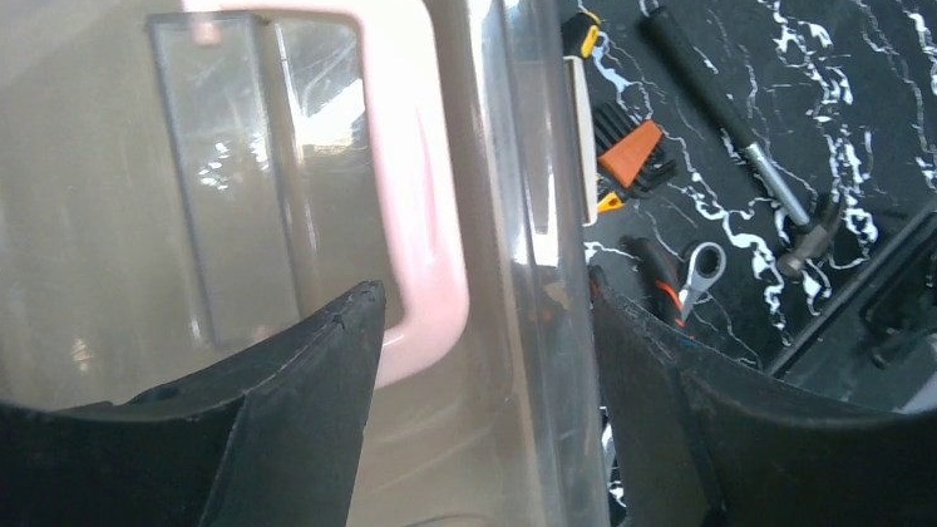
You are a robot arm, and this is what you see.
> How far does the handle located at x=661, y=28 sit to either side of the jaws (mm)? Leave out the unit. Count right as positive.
123
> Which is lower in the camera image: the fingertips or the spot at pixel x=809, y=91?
the fingertips
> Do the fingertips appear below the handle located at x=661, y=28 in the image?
yes
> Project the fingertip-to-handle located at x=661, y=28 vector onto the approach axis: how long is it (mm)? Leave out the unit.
281
